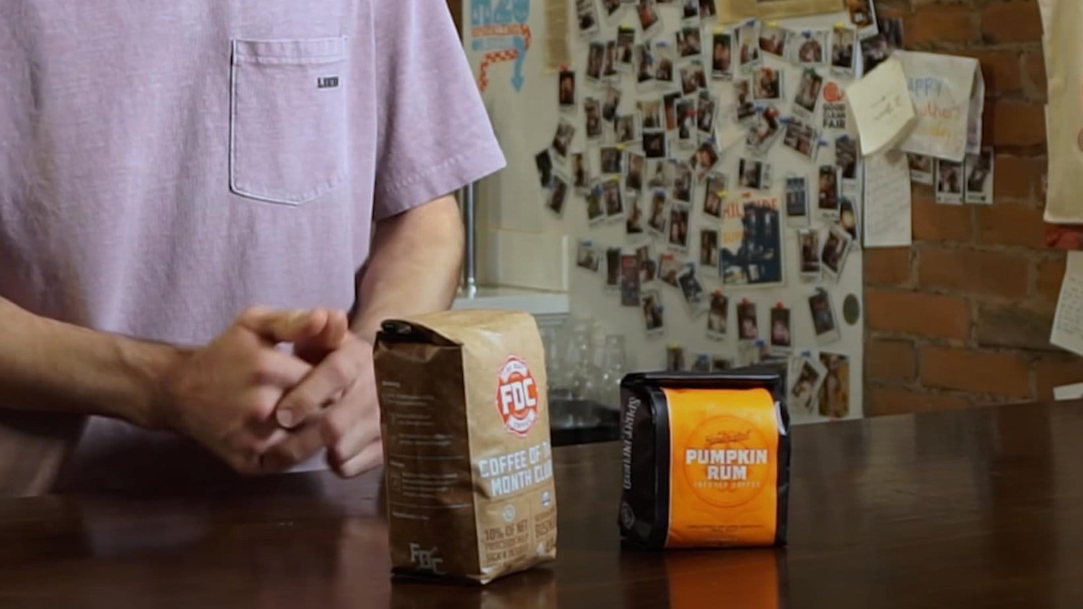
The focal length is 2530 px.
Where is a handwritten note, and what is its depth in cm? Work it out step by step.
Pixel: (882, 107)
Endpoints: (877, 151), (887, 60)
Size in the image = √((887 − 877)² + (151 − 60)²) = 92 px
Physical size ≈ 15.3 cm
Depth = focal length × physical size ÷ size in the image = 2530 × 15.3 ÷ 92 = 420.8 cm
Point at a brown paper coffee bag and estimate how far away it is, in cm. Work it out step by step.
Pixel: (467, 445)
Endpoints: (456, 311), (478, 582)
Size in the image = √((478 − 456)² + (582 − 311)²) = 272 px
Physical size ≈ 19.7 cm
Depth = focal length × physical size ÷ size in the image = 2530 × 19.7 ÷ 272 = 183.2 cm
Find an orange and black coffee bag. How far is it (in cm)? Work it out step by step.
Pixel: (705, 459)
Endpoints: (688, 546), (720, 373)
Size in the image = √((720 − 688)² + (546 − 373)²) = 176 px
Physical size ≈ 13.6 cm
Depth = focal length × physical size ÷ size in the image = 2530 × 13.6 ÷ 176 = 195.5 cm
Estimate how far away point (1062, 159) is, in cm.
370.6
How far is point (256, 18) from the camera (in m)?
2.437
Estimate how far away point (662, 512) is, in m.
1.933
